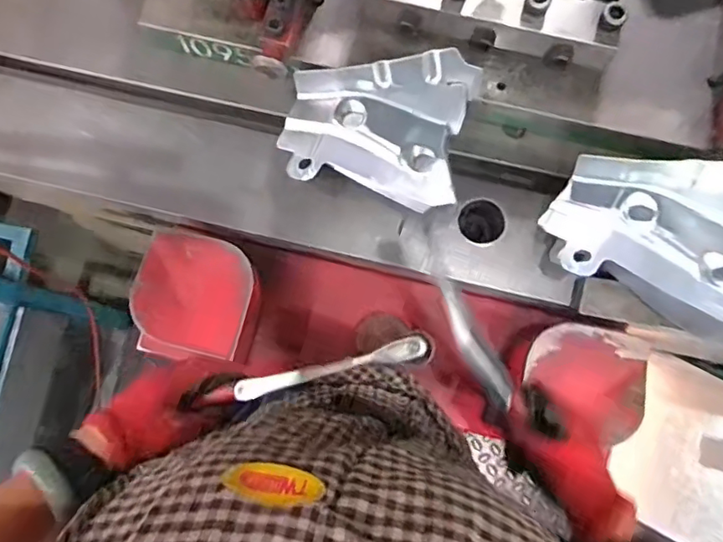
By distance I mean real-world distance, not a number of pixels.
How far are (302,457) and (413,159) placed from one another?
1.177ft

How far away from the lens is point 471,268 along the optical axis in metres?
0.577

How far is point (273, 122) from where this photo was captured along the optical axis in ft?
1.986

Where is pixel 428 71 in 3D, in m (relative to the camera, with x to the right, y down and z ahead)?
(0.067, -0.198, 0.537)

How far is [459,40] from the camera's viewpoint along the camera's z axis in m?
0.559

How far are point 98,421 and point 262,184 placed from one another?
292 millimetres

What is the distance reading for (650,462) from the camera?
830 millimetres

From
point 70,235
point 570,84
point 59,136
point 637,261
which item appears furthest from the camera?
point 70,235

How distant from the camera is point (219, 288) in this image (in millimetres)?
574

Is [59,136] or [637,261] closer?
[637,261]

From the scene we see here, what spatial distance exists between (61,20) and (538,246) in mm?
623

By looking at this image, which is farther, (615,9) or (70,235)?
(70,235)

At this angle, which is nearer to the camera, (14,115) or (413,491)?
(413,491)

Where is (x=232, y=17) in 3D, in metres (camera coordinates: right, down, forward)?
(-0.139, -0.274, 0.579)

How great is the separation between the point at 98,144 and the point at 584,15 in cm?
54.0

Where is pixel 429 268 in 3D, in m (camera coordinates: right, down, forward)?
(0.072, -0.002, 0.572)

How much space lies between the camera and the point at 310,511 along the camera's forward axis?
0.245 meters

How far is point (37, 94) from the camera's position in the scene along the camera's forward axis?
61.2 centimetres

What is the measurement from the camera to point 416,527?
0.251 metres

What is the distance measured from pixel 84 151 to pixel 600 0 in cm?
58.1

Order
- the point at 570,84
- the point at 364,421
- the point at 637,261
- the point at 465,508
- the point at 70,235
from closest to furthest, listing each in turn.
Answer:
the point at 465,508 → the point at 364,421 → the point at 637,261 → the point at 570,84 → the point at 70,235

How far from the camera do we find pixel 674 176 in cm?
51.4

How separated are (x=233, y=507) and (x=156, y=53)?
0.530 metres
